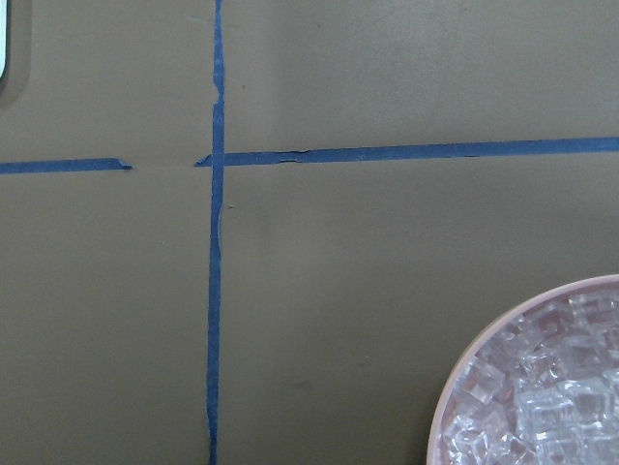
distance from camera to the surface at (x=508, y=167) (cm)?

31.8

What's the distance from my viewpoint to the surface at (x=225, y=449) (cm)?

34.0

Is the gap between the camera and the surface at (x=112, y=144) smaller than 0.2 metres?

no

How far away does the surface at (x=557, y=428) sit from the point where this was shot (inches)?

9.6

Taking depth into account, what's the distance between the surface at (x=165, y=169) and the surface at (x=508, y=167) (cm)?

26.1

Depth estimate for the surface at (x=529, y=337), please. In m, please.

0.262

